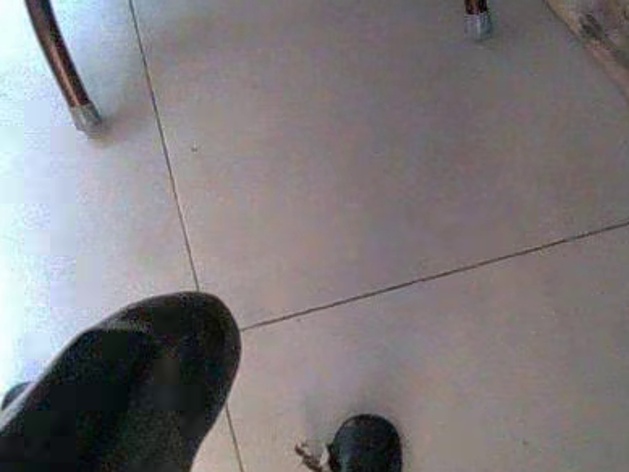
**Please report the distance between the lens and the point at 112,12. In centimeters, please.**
70.5 cm

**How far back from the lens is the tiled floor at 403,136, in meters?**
0.657 m

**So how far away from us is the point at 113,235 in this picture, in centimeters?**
67.0 cm

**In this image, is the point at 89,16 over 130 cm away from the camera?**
no

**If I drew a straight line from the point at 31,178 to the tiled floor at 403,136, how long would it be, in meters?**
0.373 m

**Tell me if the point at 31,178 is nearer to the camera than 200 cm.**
yes

